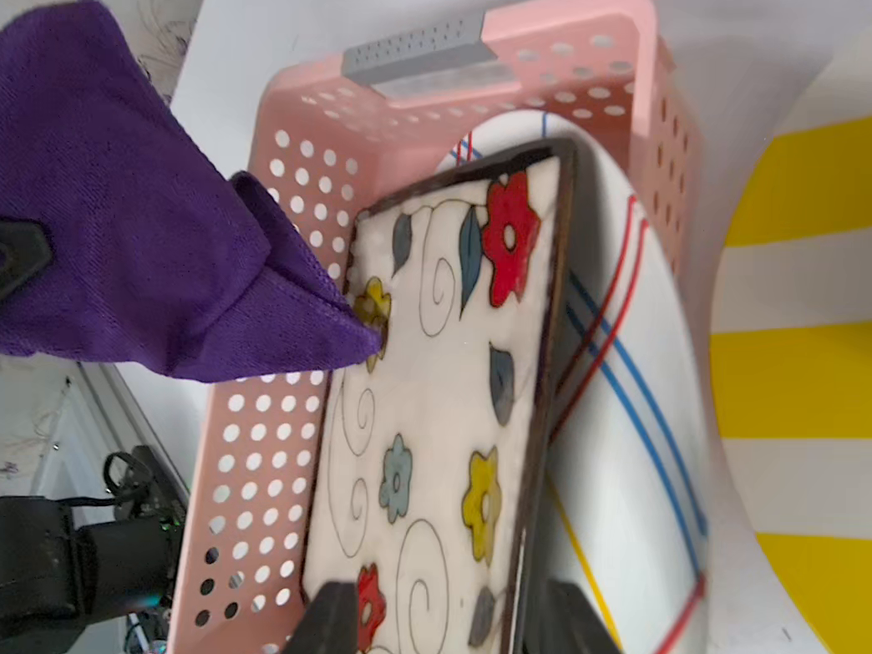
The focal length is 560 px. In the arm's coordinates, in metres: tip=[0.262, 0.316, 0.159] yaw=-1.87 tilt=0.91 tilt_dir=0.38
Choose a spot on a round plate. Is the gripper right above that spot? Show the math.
Round plate: at (619, 536)
Where the gripper would land: (607, 542)
Offset right in the image: about 0.004 m
Offset up in the image: about 0.002 m
Image right, in the arm's axes = (cos(yaw), sin(yaw)) = (cos(-1.87), sin(-1.87)) = (-0.295, -0.956)
Image up, in the arm's axes = (-sin(yaw), cos(yaw)) = (0.956, -0.295)
Move = offset right * image right + offset up * image up = 0.004 * (-0.295, -0.956) + 0.002 * (0.956, -0.295) = (0.001, -0.004) m
Goal = tip + move = (0.262, 0.316) + (0.001, -0.004) = (0.263, 0.312) m
Length of the move = sqrt(0.001^2 + (-0.004)^2) = 0.004 m
Lined up (within 0.02 m)? 0.004 < 0.02, so yes
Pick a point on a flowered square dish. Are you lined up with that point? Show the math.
Flowered square dish: at (429, 467)
Where the gripper would land: (607, 542)
Offset right in the image: about -0.081 m
Offset up in the image: about 0.012 m
Image right, in the arm's axes = (cos(yaw), sin(yaw)) = (cos(-1.87), sin(-1.87)) = (-0.295, -0.956)
Image up, in the arm's axes = (-sin(yaw), cos(yaw)) = (0.956, -0.295)
Move = offset right * image right + offset up * image up = -0.081 * (-0.295, -0.956) + 0.012 * (0.956, -0.295) = (0.035, 0.074) m
Goal = tip + move = (0.262, 0.316) + (0.035, 0.074) = (0.297, 0.390) m
Length of the move = sqrt(0.035^2 + 0.074^2) = 0.082 m
Lined up (within 0.02 m)? 0.082 >= 0.02, so no
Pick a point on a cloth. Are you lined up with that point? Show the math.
Cloth: at (185, 282)
Where the gripper would land: (607, 542)
Offset right in the image: about -0.167 m
Offset up in the image: about 0.081 m
Image right, in the arm's axes = (cos(yaw), sin(yaw)) = (cos(-1.87), sin(-1.87)) = (-0.295, -0.956)
Image up, in the arm's axes = (-sin(yaw), cos(yaw)) = (0.956, -0.295)
Move = offset right * image right + offset up * image up = -0.167 * (-0.295, -0.956) + 0.081 * (0.956, -0.295) = (0.127, 0.136) m
Goal = tip + move = (0.262, 0.316) + (0.127, 0.136) = (0.389, 0.452) m
Length of the move = sqrt(0.127^2 + 0.136^2) = 0.186 m
Lined up (within 0.02 m)? 0.186 >= 0.02, so no
